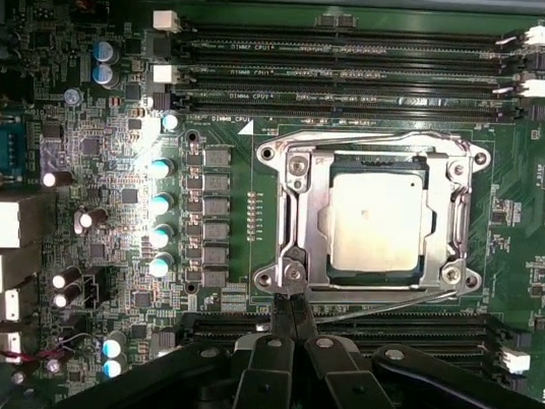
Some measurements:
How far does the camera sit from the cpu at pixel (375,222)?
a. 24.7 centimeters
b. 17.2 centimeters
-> b
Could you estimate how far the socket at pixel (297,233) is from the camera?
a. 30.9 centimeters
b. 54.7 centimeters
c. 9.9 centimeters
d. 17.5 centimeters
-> d
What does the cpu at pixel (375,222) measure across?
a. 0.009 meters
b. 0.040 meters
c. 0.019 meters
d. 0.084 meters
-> b
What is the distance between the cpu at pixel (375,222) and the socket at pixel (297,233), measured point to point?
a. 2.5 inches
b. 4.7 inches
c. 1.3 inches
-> c
